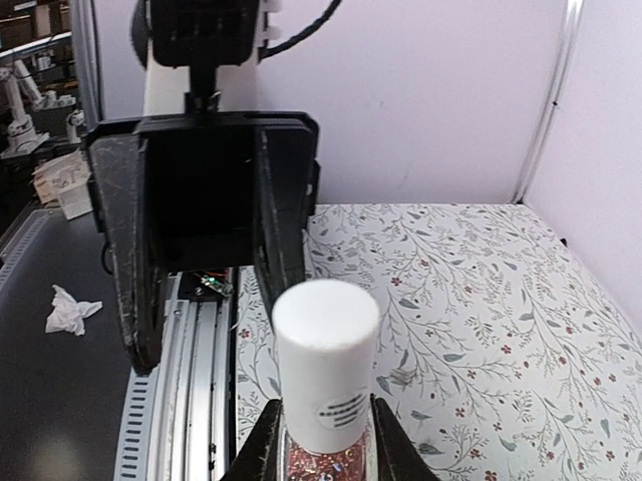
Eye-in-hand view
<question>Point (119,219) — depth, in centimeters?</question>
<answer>8.5 cm</answer>
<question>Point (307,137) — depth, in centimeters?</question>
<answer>12.1 cm</answer>
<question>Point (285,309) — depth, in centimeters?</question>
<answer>4.8 cm</answer>
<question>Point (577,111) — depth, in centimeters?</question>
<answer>60.0 cm</answer>
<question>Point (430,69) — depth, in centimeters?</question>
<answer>62.0 cm</answer>
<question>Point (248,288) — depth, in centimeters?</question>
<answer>50.9 cm</answer>
